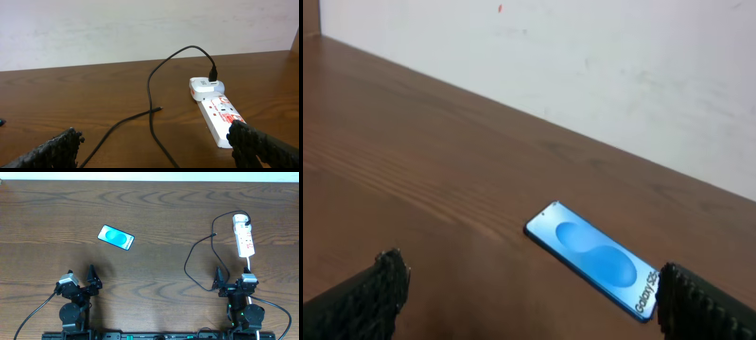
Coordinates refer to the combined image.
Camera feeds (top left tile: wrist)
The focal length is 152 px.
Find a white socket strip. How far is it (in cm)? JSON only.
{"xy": [217, 109], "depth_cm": 30.3}
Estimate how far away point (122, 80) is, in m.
0.493
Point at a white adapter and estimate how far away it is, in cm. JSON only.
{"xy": [205, 87], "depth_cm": 32.6}
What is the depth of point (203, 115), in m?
0.326
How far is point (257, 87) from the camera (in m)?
0.396
